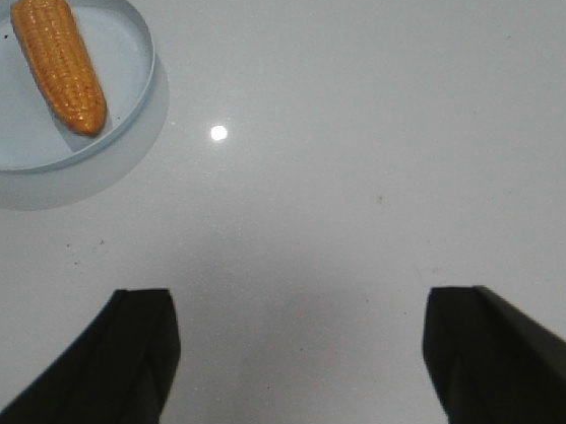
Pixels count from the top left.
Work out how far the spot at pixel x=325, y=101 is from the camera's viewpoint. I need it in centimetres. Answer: 39.7
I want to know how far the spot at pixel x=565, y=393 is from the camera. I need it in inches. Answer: 3.0
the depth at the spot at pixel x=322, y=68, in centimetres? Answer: 41.0
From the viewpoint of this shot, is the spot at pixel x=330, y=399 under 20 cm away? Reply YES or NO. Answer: NO
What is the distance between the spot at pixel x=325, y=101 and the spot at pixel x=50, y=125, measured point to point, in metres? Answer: 0.218
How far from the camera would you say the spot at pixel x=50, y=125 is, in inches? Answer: 15.6
